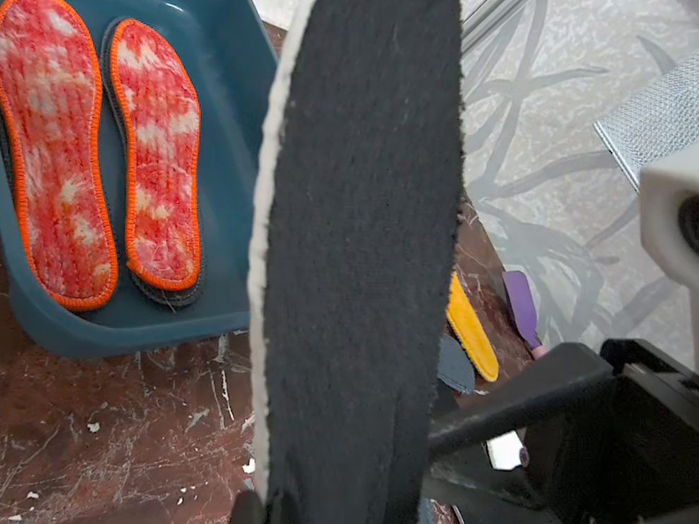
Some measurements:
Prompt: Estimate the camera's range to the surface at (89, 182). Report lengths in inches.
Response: Approximately 11 inches

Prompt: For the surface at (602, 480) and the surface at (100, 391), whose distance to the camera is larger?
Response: The surface at (100, 391)

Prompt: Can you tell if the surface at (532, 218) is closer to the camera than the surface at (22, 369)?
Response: Nope

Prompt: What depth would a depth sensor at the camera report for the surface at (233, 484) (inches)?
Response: Approximately 12 inches

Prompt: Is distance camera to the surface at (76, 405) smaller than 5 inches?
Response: Nope

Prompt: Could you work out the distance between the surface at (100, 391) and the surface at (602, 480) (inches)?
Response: Approximately 10 inches

